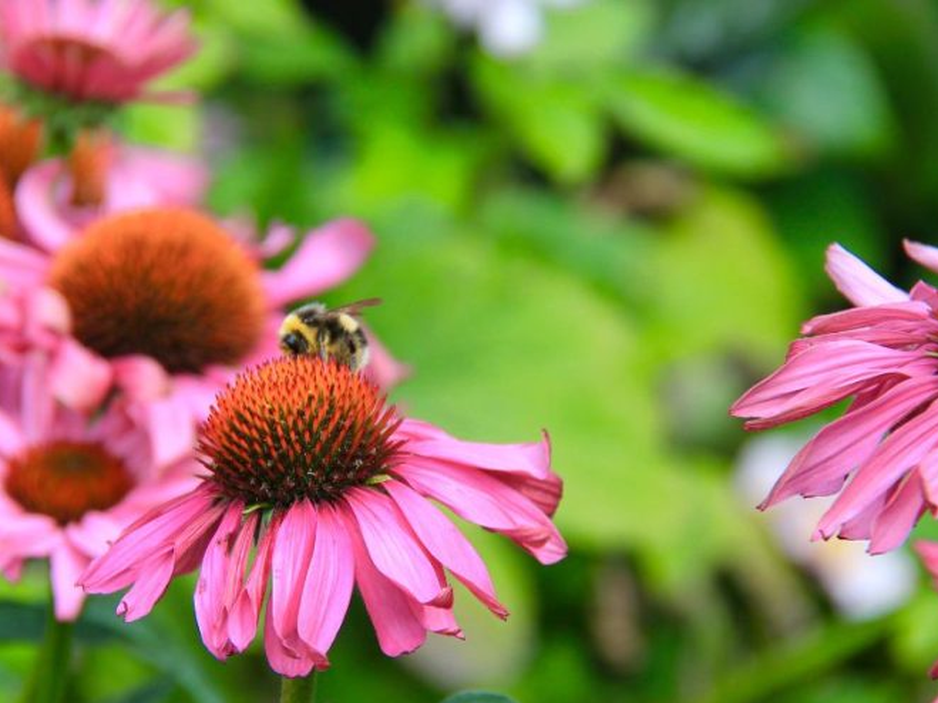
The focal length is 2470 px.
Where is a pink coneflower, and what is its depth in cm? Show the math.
Pixel: (330, 520)
Edge pixels: (81, 581), (558, 484)
Size in pixels = √((558 - 81)² + (581 - 484)²) = 487 px
Real size ≈ 7.8 cm
Distance from the camera = focal length · real size / size in pixels = 2470 · 7.8 / 487 = 39.6 cm
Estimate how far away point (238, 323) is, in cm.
51.0
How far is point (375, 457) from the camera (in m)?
0.406
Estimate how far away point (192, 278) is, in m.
0.502
